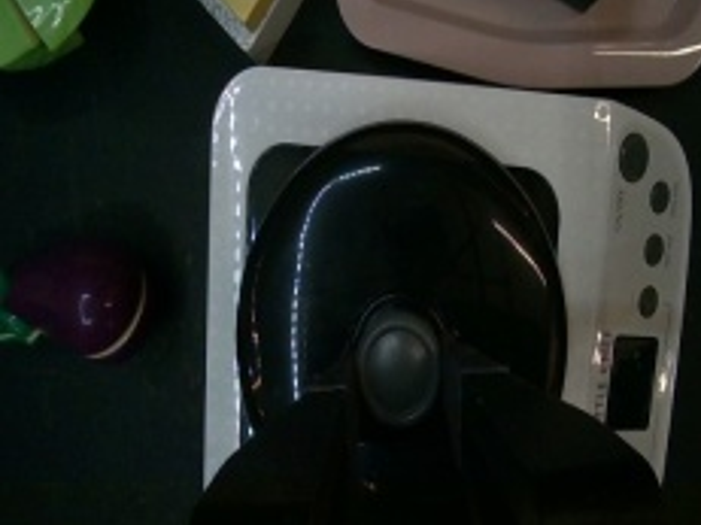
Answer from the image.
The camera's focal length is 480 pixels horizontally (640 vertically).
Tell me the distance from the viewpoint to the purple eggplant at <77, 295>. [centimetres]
17.4 centimetres.
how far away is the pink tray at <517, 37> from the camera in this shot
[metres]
0.190 metres.
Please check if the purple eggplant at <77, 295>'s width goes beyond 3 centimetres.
Yes.
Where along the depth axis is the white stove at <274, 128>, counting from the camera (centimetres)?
17.0 centimetres.
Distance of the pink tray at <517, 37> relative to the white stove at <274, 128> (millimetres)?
100 millimetres.
